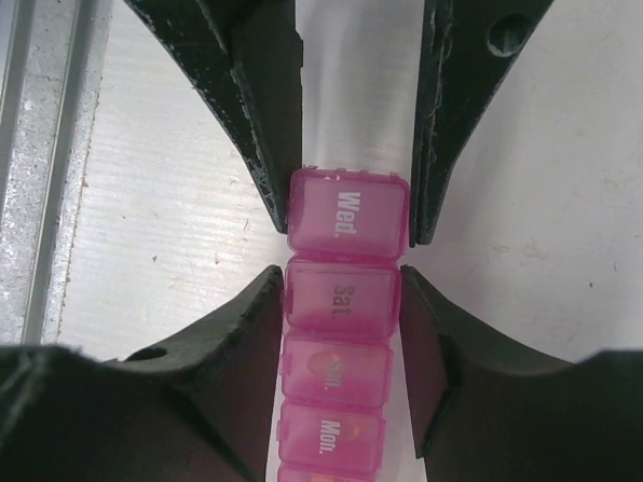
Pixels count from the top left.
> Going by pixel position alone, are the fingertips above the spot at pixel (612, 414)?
yes
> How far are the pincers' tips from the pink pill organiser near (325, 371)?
33mm
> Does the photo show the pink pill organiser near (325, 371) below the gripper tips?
yes
